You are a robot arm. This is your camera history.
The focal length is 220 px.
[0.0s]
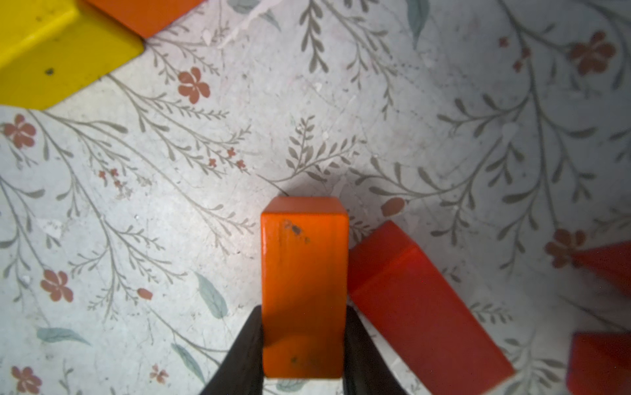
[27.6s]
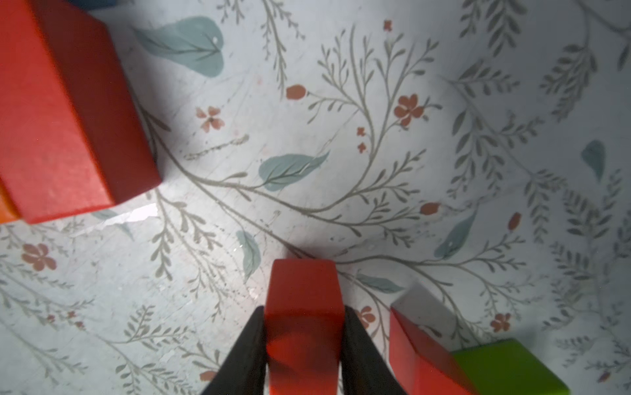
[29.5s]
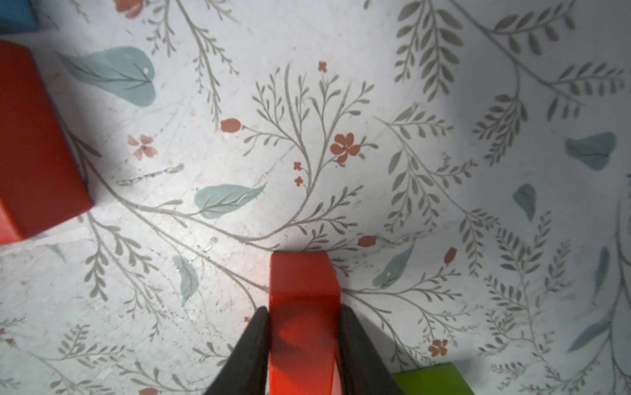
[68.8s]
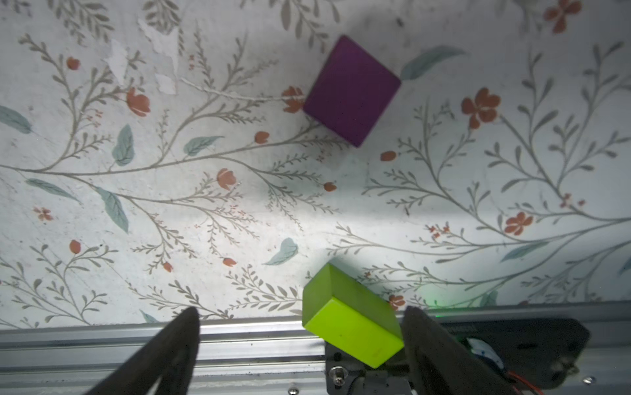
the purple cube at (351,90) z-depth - 0.087 m
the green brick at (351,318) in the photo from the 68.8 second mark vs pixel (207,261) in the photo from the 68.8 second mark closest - the green brick at (351,318) in the photo from the 68.8 second mark
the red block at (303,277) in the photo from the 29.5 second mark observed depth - 0.093 m
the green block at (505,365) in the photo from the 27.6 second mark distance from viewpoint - 0.127 m
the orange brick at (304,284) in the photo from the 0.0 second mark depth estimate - 0.078 m
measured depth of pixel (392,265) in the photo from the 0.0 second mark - 0.078 m
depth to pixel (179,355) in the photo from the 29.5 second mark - 0.125 m
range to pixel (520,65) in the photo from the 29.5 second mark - 0.101 m
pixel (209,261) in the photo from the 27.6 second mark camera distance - 0.111 m
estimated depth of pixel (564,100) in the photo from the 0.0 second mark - 0.091 m
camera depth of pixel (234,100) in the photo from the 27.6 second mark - 0.094 m
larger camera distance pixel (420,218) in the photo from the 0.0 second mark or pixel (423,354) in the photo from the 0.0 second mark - pixel (420,218) in the photo from the 0.0 second mark
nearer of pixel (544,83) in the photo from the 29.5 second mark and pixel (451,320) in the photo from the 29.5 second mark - pixel (544,83) in the photo from the 29.5 second mark
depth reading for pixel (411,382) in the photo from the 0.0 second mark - 0.115 m
